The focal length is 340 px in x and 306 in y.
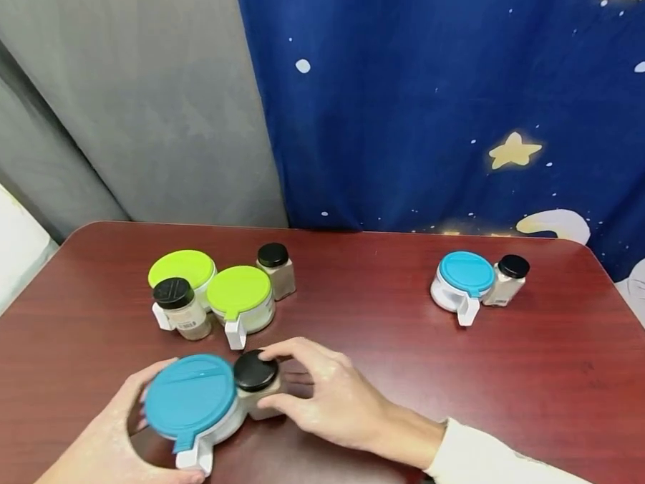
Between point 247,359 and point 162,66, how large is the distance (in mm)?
414

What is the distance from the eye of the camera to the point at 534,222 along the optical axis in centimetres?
62.9

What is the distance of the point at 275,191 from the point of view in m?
0.60

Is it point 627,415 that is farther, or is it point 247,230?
point 247,230

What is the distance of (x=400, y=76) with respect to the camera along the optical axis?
0.43 meters

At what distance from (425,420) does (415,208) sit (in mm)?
404

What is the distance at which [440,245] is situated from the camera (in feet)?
2.10

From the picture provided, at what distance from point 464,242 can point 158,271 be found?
1.736 feet

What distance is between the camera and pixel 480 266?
0.50m

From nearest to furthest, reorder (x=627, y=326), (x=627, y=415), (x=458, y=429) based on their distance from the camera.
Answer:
(x=458, y=429), (x=627, y=415), (x=627, y=326)

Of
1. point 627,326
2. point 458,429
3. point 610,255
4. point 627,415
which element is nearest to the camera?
point 458,429

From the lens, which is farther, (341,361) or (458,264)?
(458,264)

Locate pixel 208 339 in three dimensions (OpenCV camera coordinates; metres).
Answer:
(-0.164, 0.158, 0.513)

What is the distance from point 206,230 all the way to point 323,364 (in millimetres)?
468

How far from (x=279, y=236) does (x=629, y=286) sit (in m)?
0.64

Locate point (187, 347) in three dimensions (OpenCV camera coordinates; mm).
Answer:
(-189, 166, 503)

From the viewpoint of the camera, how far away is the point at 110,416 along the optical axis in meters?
0.32

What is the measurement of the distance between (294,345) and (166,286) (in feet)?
0.69

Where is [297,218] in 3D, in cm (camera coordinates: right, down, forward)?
(-4.5, -4.9, 64.7)

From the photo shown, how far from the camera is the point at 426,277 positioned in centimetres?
57.9

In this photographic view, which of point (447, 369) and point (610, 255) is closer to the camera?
point (447, 369)

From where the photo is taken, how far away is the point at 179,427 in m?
0.33

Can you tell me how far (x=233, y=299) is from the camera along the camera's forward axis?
0.47 metres
